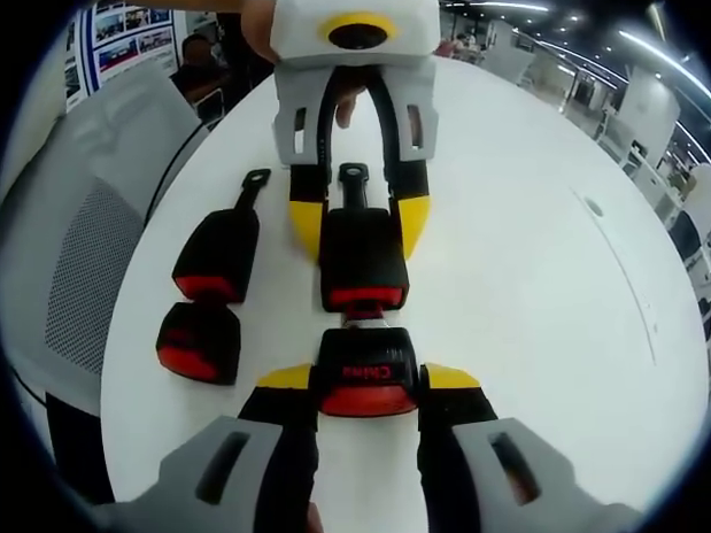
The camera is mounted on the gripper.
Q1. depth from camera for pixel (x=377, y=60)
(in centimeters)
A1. The depth is 9.3 cm.

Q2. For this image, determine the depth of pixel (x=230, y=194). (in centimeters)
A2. Maybe 22.2 cm.

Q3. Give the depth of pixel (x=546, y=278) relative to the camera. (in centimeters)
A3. The depth is 17.7 cm.

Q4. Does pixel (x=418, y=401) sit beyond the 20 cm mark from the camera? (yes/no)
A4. No.

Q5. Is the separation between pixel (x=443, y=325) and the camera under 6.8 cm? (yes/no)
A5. No.

